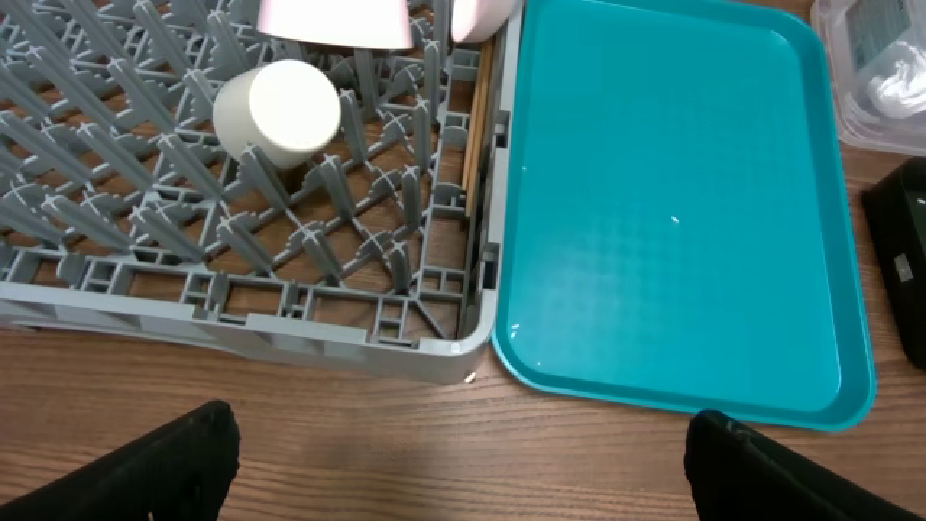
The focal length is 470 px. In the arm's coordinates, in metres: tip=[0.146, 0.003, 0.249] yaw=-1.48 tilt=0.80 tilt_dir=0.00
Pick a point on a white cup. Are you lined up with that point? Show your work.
White cup: pixel (278, 103)
Where the gripper would land, going straight down: (429, 428)
Offset right in the picture ≈ -0.100 m
Offset up in the picture ≈ 0.185 m
Picture right, in the arm's axes = (cos(yaw), sin(yaw)) = (cos(-1.48), sin(-1.48)) = (0.091, -0.996)
Picture up, in the arm's axes = (-sin(yaw), cos(yaw)) = (0.996, 0.091)
Move = offset right × picture right + offset up × picture up = -0.100 × (0.091, -0.996) + 0.185 × (0.996, 0.091) = (0.175, 0.116) m
Goal = tip + move = (0.146, 0.003) + (0.175, 0.116) = (0.321, 0.119) m
Length of the move = √(0.175² + 0.116²) = 0.210 m
Lined up (within 0.02 m)? 0.210 ≥ 0.02, so no
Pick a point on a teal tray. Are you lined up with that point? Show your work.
Teal tray: pixel (683, 306)
Where the gripper would land, going straight down: (429, 428)
Offset right in the picture ≈ 0.202 m
Offset up in the picture ≈ 0.095 m
Picture right, in the arm's axes = (cos(yaw), sin(yaw)) = (cos(-1.48), sin(-1.48)) = (0.091, -0.996)
Picture up, in the arm's axes = (-sin(yaw), cos(yaw)) = (0.996, 0.091)
Move = offset right × picture right + offset up × picture up = 0.202 × (0.091, -0.996) + 0.095 × (0.996, 0.091) = (0.113, -0.193) m
Goal = tip + move = (0.146, 0.003) + (0.113, -0.193) = (0.259, -0.190) m
Length of the move = √(0.113² + (-0.193)²) = 0.224 m
Lined up (within 0.02 m)? 0.224 ≥ 0.02, so no
